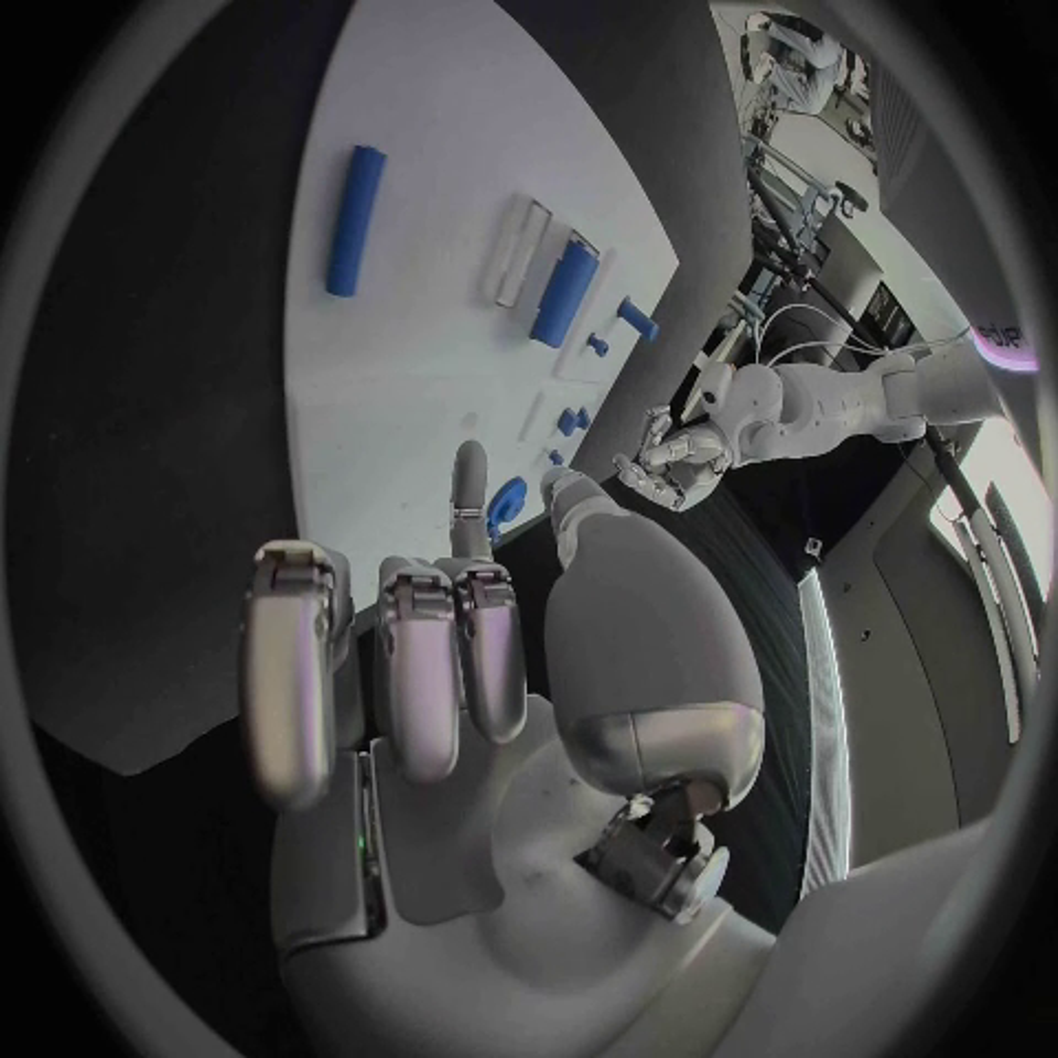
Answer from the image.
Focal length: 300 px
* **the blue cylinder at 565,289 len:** 6.2 cm
